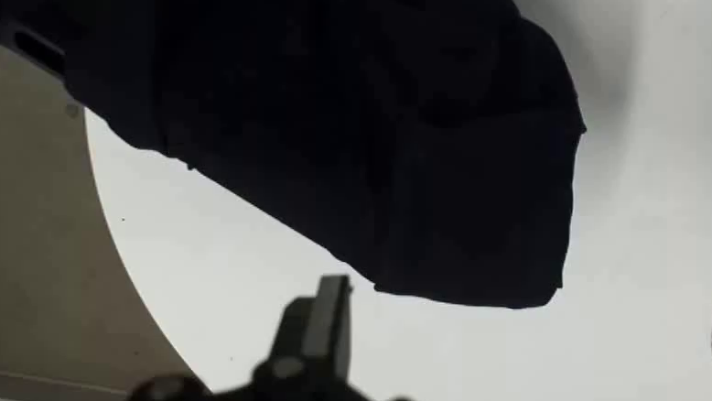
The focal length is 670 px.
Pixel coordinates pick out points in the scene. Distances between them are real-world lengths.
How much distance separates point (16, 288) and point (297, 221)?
1.821m

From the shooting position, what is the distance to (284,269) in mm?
696

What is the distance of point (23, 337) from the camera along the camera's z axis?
200.8 centimetres

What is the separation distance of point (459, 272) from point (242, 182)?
0.382 feet

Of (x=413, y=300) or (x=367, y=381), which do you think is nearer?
(x=413, y=300)

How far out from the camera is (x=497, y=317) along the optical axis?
0.646m

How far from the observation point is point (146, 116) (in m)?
0.331

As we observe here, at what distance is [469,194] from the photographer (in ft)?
1.040

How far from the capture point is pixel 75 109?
152.0cm

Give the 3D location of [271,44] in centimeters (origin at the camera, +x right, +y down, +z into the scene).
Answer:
(-4.4, -8.1, 35.8)

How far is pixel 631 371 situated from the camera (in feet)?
2.063

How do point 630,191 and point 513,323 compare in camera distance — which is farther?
point 513,323

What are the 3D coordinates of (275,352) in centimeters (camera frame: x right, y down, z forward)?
(-1.4, 2.8, 12.3)

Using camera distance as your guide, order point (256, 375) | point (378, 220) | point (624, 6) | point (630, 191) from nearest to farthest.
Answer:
1. point (256, 375)
2. point (378, 220)
3. point (624, 6)
4. point (630, 191)

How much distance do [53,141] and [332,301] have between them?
1605mm

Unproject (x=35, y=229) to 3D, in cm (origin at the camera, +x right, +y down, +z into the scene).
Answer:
(-80.5, 7.5, 176.1)

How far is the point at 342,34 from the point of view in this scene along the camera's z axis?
14.43 inches

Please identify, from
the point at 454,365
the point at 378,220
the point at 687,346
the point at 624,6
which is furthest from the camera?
the point at 454,365

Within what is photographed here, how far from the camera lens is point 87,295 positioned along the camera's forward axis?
6.026ft

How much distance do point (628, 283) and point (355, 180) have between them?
366 mm

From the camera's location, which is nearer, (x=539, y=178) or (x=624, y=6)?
(x=539, y=178)

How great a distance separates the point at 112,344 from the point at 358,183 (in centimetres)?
178.0

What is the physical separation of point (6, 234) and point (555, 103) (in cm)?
176.5
